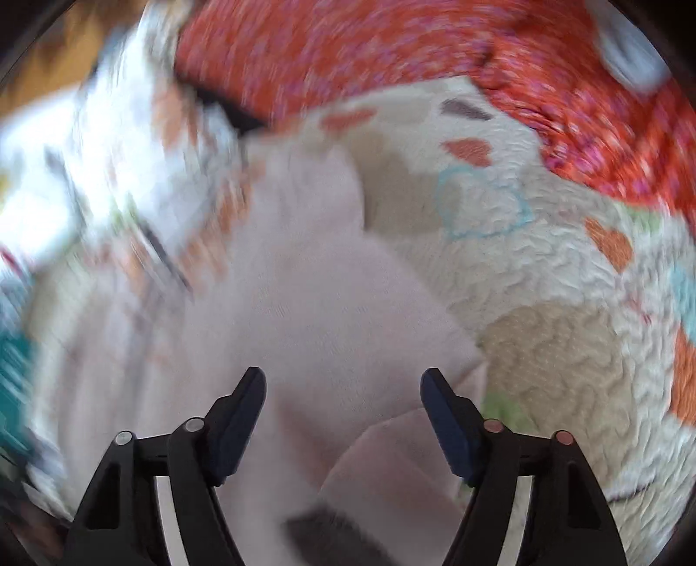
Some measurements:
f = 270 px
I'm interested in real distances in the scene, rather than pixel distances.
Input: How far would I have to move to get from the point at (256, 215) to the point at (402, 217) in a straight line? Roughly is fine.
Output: 132mm
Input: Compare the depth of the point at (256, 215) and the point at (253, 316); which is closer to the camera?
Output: the point at (253, 316)
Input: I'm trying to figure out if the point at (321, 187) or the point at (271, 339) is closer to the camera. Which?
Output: the point at (271, 339)
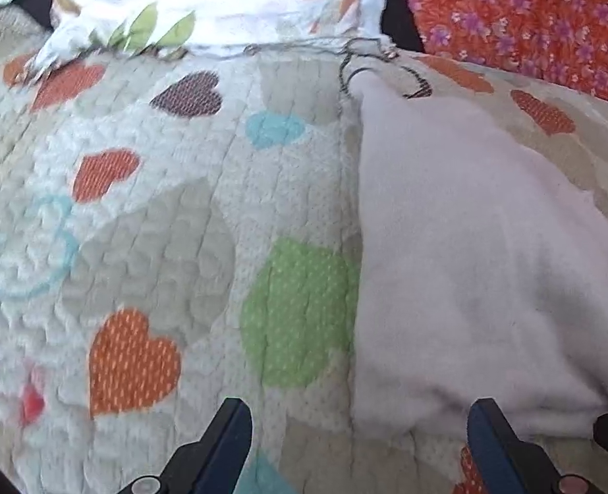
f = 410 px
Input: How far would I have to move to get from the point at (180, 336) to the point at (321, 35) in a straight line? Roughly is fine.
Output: 374mm
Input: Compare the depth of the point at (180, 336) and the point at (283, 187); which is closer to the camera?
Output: the point at (180, 336)
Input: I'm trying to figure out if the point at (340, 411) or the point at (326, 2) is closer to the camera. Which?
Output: the point at (340, 411)
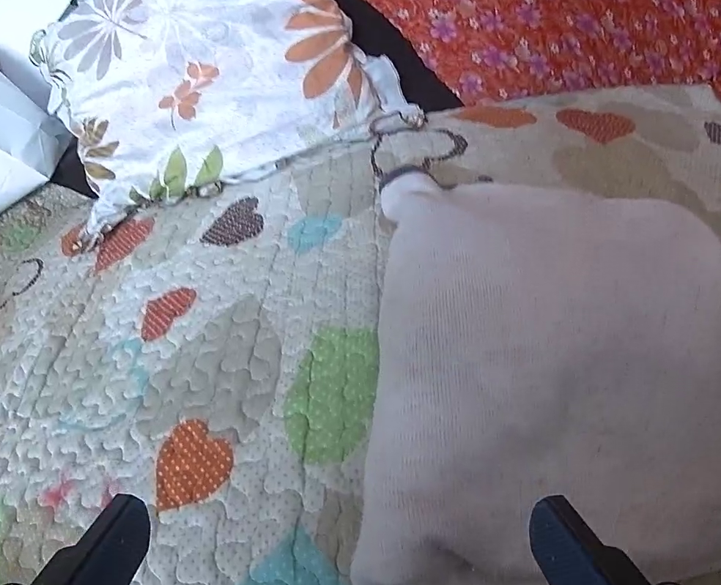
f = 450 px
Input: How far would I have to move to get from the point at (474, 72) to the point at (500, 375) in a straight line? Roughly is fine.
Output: 503mm
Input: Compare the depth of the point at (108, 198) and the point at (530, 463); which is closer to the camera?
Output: the point at (530, 463)
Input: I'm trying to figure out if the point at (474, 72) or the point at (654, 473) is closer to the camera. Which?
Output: the point at (654, 473)
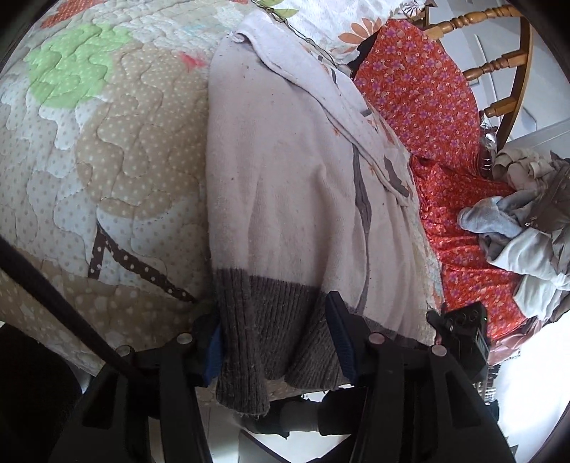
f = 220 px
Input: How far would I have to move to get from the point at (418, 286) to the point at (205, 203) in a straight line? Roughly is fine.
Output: 433mm
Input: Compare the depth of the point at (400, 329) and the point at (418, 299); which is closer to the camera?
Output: the point at (400, 329)
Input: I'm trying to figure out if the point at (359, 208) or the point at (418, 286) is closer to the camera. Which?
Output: the point at (359, 208)
